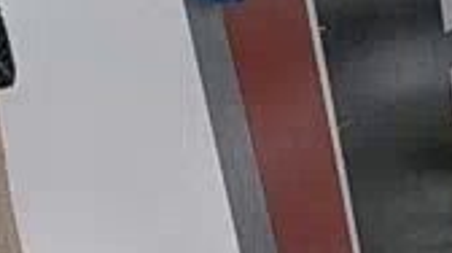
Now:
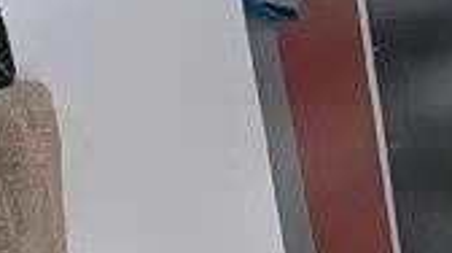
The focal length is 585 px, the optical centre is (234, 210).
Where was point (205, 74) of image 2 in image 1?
[135, 24]
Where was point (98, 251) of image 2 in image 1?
[32, 192]
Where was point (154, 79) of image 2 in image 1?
[82, 26]
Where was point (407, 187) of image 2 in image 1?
[359, 164]
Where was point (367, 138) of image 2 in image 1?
[317, 117]
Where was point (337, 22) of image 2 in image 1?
[282, 3]
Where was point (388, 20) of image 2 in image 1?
out of view
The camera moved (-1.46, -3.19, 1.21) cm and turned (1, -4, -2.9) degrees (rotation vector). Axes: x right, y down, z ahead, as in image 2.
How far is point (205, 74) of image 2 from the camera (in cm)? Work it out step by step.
Match in image 1: (135, 24)
Lens distortion: small
With the camera's turn undone = (135, 24) rotated by (-1, 4, 2.9) degrees = (186, 33)
Disparity in y = 33 - 74 = -41 px
Pixels from centre = 33 - 210 = -177 px
Depth = (focal length * move down - pixels from centre * move ahead) / disparity = (585 * (-3.19) - (-177) * 1.21) / (-41) = (-1866.15 - (-214.17)) / (-41) = -1651.98 / (-41) = 40.3 cm
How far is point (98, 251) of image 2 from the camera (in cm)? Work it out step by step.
Match in image 1: (32, 192)
Lens distortion: small
With the camera's turn undone = (32, 192) rotated by (-1, 4, 2.9) degrees = (78, 194)
Disparity in y = 194 - 251 = -57 px
Pixels from centre = 194 - 210 = -16 px
Depth = (focal length * move down - pixels from centre * move ahead) / disparity = (585 * (-3.19) - (-16) * 1.21) / (-57) = (-1866.15 - (-19.36)) / (-57) = -1846.79 / (-57) = 32.4 cm
